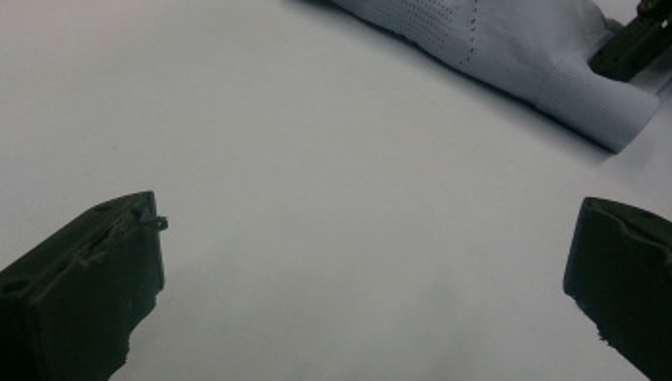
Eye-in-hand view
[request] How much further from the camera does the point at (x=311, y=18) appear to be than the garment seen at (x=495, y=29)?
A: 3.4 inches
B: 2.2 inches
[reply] B
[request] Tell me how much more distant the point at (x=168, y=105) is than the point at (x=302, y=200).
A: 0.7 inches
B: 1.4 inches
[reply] B
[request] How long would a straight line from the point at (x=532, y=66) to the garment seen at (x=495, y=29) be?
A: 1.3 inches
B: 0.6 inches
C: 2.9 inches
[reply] A
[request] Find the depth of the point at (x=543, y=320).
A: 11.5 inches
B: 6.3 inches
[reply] B
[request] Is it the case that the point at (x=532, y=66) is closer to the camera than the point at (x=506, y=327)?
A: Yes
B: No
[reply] B
